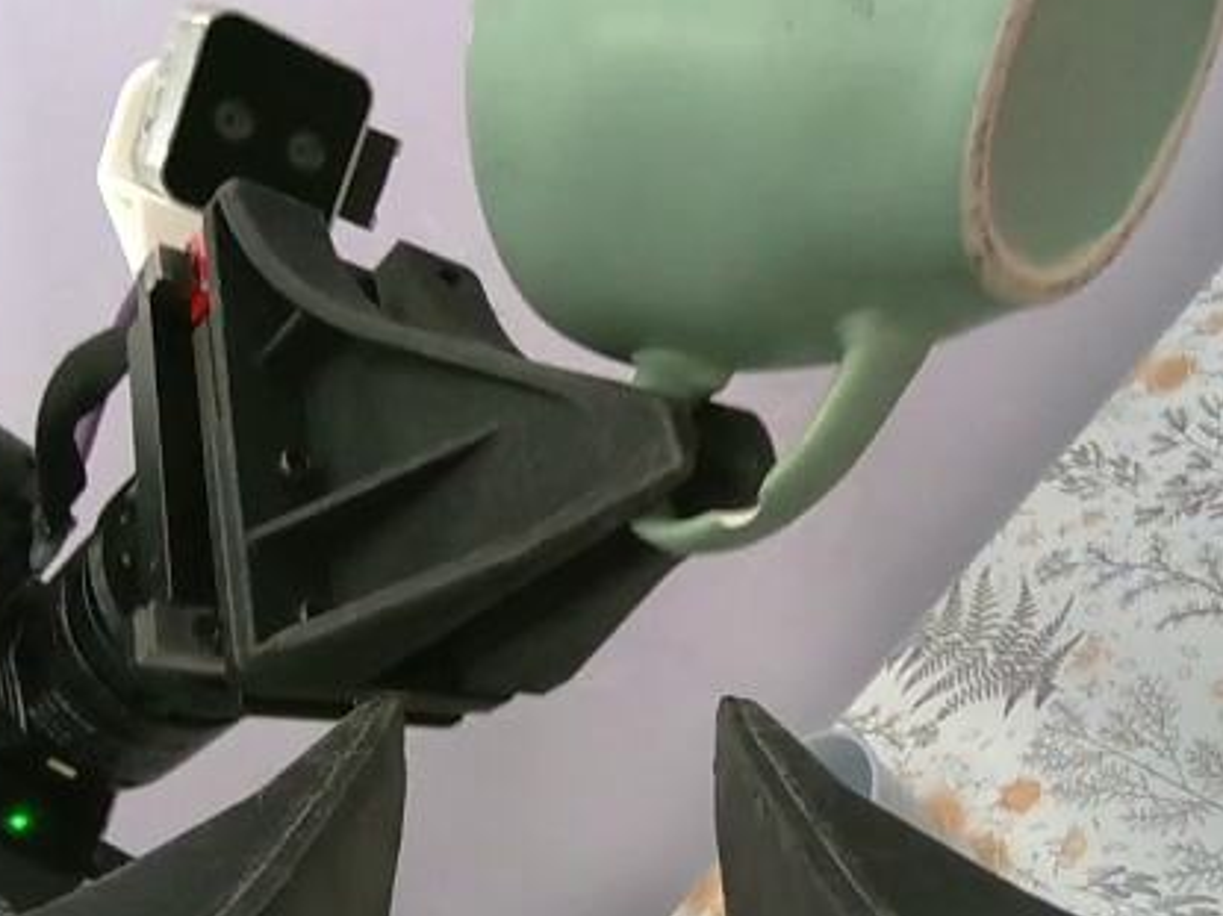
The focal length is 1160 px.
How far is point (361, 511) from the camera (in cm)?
19.2
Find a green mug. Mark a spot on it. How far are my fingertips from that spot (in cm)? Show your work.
Where the fingertips would meet: pixel (559, 724), depth ≈ 14.9 cm
Green mug: pixel (814, 107), depth ≈ 11.6 cm
Forward = object depth − fingertip depth = 11.6 − 14.9 = -3.3 cm
Right of the fingertips ≈ 2.6 cm
Down from the fingertips ≈ -6.6 cm
Total distance = √(forward² + right² + down²) = √((-3.3)² + 2.6² + (-6.6)²) = 7.8 cm
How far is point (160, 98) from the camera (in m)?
0.247
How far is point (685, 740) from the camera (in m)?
0.756
